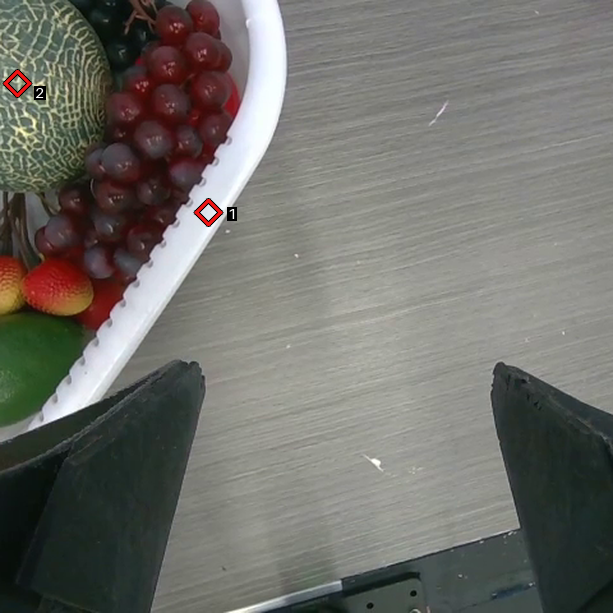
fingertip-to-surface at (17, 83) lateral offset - left 6.5 in
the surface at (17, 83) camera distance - 9.8 in
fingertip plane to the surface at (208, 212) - 4.3 in
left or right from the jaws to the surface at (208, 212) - left
